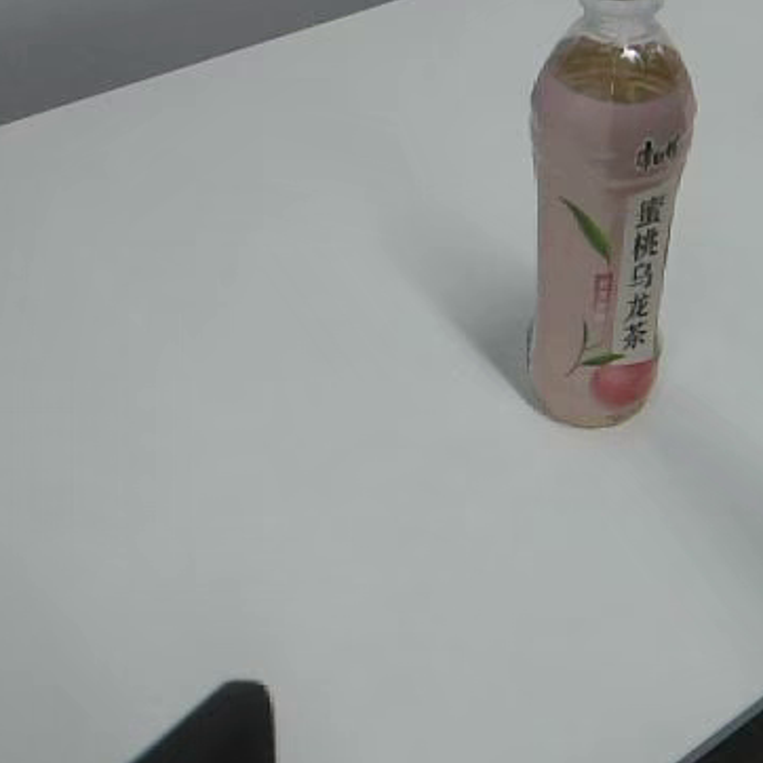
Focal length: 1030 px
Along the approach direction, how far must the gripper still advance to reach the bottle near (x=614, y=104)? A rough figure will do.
Along the tool axis, the bottle near (x=614, y=104) sits beyond the tool tip by 0.29m.
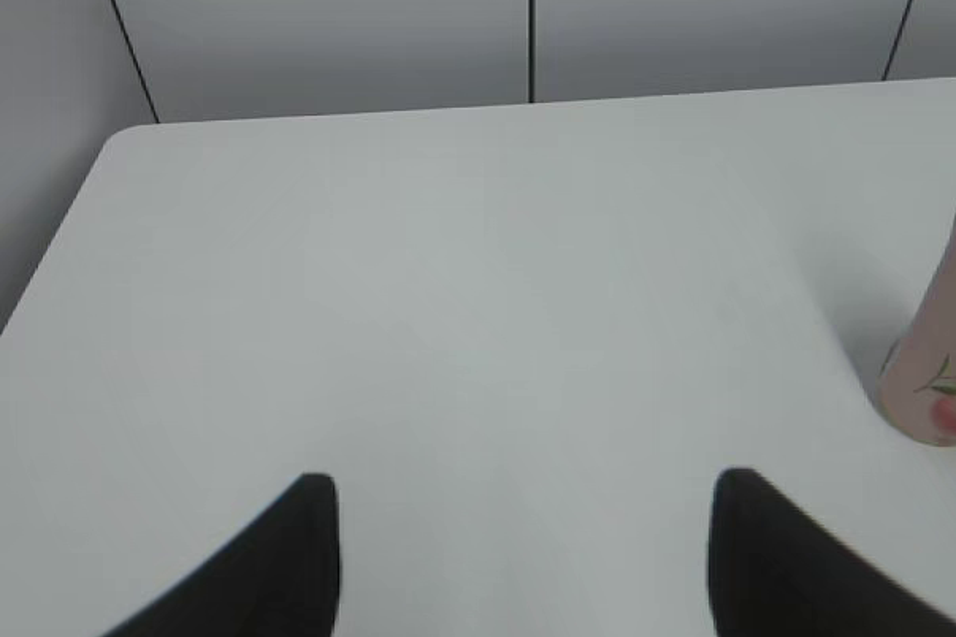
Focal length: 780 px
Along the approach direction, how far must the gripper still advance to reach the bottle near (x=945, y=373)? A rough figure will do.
Along the tool axis, the bottle near (x=945, y=373) sits beyond the tool tip by 0.28m.
